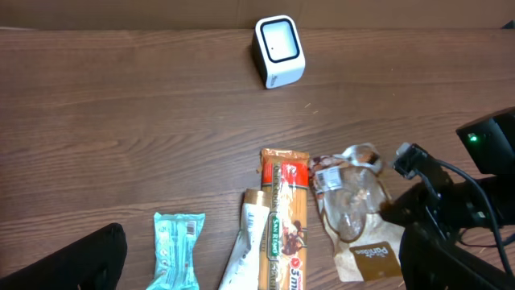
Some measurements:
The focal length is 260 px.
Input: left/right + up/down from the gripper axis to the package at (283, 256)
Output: 0.043 m to the right, 0.295 m down
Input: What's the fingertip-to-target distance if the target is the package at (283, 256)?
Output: 0.388 m
